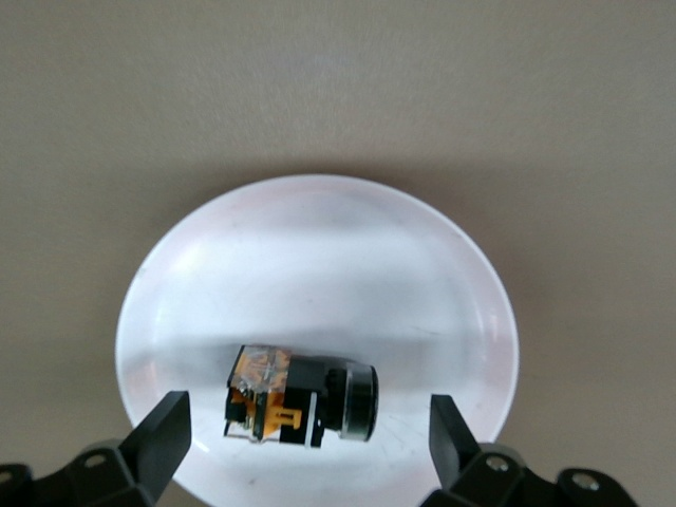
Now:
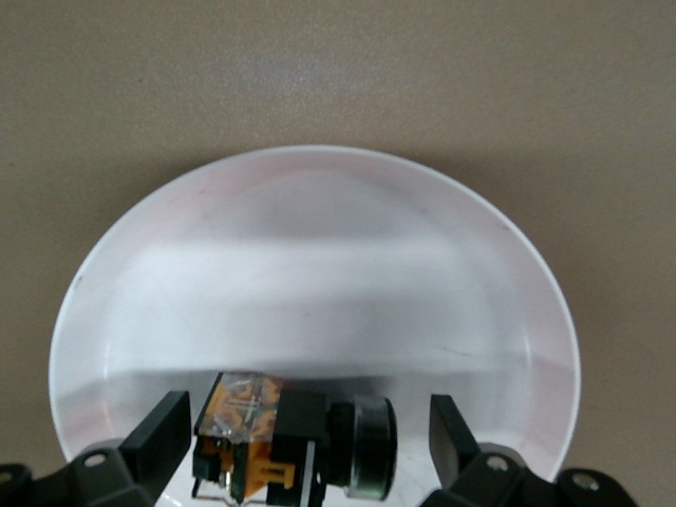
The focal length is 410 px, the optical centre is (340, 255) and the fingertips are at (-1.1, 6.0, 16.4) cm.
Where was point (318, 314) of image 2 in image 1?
[319, 299]
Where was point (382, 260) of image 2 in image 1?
[369, 259]
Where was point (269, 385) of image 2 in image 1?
[281, 354]
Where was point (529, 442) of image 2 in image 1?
[483, 401]
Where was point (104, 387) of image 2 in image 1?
[154, 353]
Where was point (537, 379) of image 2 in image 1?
[487, 353]
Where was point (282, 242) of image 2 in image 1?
[292, 244]
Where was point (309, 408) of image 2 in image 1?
[312, 371]
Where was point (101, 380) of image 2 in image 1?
[153, 348]
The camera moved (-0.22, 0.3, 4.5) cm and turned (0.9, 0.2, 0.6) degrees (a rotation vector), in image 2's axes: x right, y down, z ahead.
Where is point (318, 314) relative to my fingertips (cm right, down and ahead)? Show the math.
Match in image 1: (319, 299)
Lens distortion: small
Corrected for the turn = (319, 299) rotated by (-0.9, -0.2, -0.6) degrees = (318, 306)
Disparity in y = 306 - 314 = -8 px, too small to triangulate
Depth by eye ≈ 15.2 cm
Right of the camera = (x - centre x) · depth / focal length = (318 - 340) · 15.2 / 410 = -0.8 cm
Down from the camera = (y - centre y) · depth / focal length = (314 - 255) · 15.2 / 410 = 2.2 cm
From the fingertips = (right, down, depth) - fingertips = (-0.8, 2.2, 15.2) - (-1.1, 6.0, 16.4) = (0.3, -3.8, -1.2) cm
Between the fingers? no
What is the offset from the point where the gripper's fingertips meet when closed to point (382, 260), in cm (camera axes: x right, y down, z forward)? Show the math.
Match in image 1: (369, 259)
Lens distortion: small
Corrected for the turn = (369, 259) rotated by (-0.9, -0.2, -0.6) degrees = (368, 265)
Disparity in x = 368 - 382 = -14 px
Pixels from centre = 368 - 340 = 28 px
Depth = (focal length · move right - pixels from centre · move ahead) / disparity = (410 · (-0.22) - 28 · 4.5) / (-14) = (-90.2 - 126) / (-14) = -216.2 / (-14) = 15.4 cm
Right of the camera = (x - centre x) · depth / focal length = (382 - 340) · 15.4 / 410 = 1.6 cm
Down from the camera = (y - centre y) · depth / focal length = (260 - 255) · 15.4 / 410 = 0.2 cm
From the fingertips = (right, down, depth) - fingertips = (1.6, 0.2, 15.4) - (-1.1, 6.0, 16.4) = (2.7, -5.8, -1.0) cm
Between the fingers? no
